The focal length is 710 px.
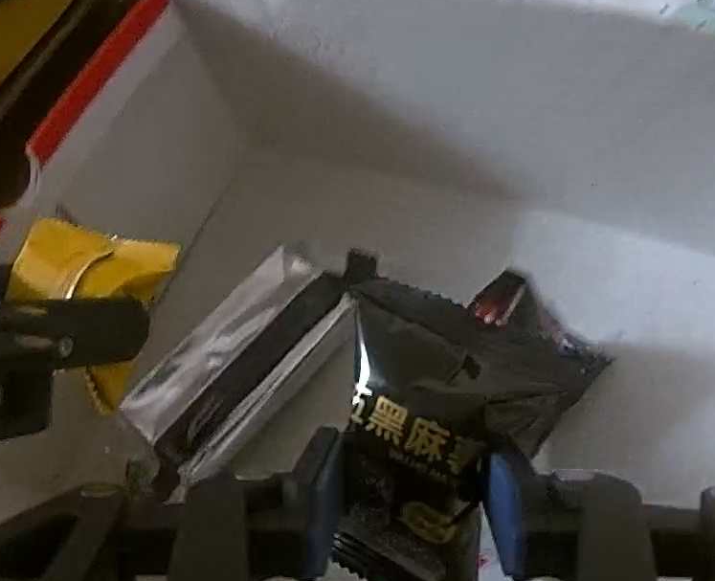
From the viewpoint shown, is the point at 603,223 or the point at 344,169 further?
the point at 344,169

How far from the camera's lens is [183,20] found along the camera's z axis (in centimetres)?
28.5

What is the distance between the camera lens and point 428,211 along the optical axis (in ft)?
0.993

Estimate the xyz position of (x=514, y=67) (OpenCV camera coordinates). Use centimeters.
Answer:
(5.1, -7.4, 22.5)

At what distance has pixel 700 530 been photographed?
3.22 inches

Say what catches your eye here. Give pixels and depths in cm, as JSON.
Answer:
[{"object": "silver-and-black wrapper", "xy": [238, 364], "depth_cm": 26.1}]

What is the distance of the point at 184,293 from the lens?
32.3cm

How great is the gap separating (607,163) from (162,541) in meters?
0.207

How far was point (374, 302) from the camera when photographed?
0.140m

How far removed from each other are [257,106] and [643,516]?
27.6 cm

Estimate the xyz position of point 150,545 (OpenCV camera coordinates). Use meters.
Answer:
(-0.027, 0.033, 0.086)

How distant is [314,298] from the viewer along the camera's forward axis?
0.273m

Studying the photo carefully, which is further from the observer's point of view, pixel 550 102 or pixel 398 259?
pixel 398 259

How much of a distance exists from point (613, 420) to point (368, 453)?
13.6 centimetres

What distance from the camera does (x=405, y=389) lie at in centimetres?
13.2

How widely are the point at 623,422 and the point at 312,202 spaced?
16.8cm

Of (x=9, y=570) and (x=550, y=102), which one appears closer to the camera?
(x=9, y=570)

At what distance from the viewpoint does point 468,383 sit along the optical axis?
129mm
